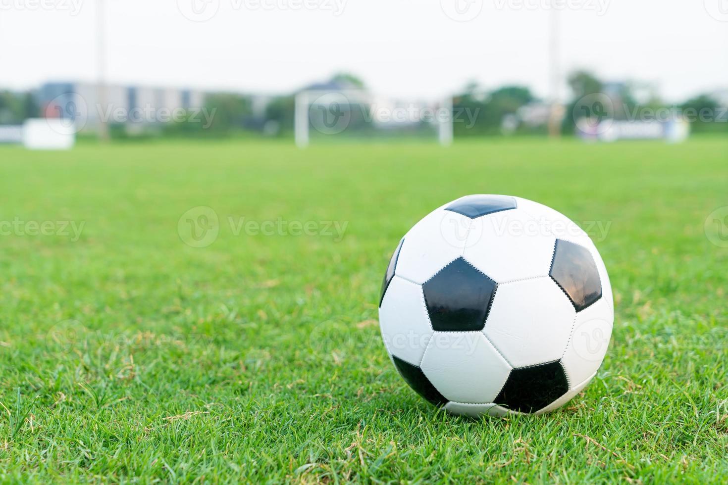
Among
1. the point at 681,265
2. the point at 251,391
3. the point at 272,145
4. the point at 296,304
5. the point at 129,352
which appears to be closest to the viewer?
the point at 251,391

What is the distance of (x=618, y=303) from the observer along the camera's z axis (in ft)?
12.7

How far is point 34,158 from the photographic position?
20672 mm

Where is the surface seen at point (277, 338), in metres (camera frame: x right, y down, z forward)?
(-0.48, 0.53, 3.35)

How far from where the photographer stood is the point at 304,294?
4172 mm

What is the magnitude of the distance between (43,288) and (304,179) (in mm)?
8434

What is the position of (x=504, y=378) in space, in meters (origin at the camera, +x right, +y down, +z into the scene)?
(0.51, 0.50, 2.20)

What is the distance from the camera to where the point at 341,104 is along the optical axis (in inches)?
1529

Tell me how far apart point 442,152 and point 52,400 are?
21901 millimetres

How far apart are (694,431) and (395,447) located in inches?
44.2

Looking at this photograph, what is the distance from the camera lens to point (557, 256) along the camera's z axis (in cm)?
227

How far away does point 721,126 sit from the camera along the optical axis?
1580 inches

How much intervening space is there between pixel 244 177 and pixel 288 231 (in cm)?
716

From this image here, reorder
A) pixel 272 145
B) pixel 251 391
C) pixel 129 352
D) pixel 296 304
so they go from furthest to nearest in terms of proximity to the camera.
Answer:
pixel 272 145, pixel 296 304, pixel 129 352, pixel 251 391

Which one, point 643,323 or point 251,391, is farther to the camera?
point 643,323

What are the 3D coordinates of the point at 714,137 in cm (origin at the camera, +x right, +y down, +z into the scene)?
(2179, -655, 3747)

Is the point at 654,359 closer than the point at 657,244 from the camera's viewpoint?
Yes

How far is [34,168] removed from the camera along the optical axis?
15.8 m

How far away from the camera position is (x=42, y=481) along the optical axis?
1936mm

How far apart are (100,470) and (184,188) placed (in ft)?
31.7

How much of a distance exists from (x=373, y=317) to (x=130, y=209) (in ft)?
19.8

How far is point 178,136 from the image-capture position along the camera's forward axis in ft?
140

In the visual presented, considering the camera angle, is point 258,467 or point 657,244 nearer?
point 258,467
